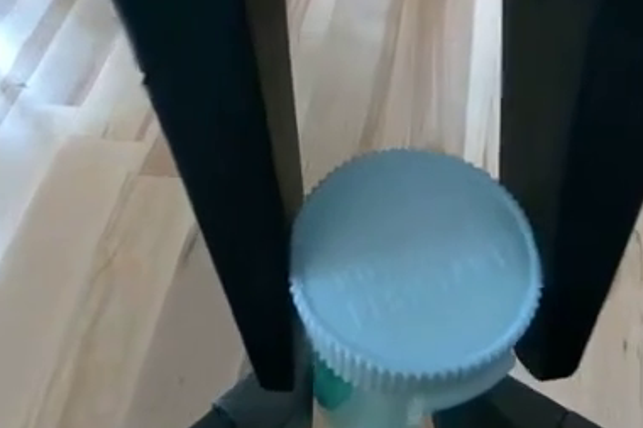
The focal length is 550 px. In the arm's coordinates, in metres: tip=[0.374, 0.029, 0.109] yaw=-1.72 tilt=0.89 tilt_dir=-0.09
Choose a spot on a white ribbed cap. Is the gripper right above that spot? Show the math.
White ribbed cap: pixel (415, 281)
Going straight down, the gripper lands at: (380, 367)
Gap right in the image: about 0.003 m
Gap up in the image: about -0.010 m (measured in the arm's xy plane; from this camera angle, the point appears above the landing spot)
Image right, in the arm's axes = (cos(yaw), sin(yaw)) = (cos(-1.72), sin(-1.72)) = (-0.149, -0.989)
Image up, in the arm's axes = (-sin(yaw), cos(yaw)) = (0.989, -0.149)
Move = gap right * image right + gap up * image up = 0.003 * (-0.149, -0.989) + (-0.010) * (0.989, -0.149) = (-0.010, -0.001) m
Target = tip + move = (0.374, 0.029) + (-0.010, -0.001) = (0.364, 0.028) m
Length of the move = sqrt((-0.010)^2 + (-0.001)^2) = 0.010 m
Lined up (within 0.02 m)? 0.010 < 0.02, so yes
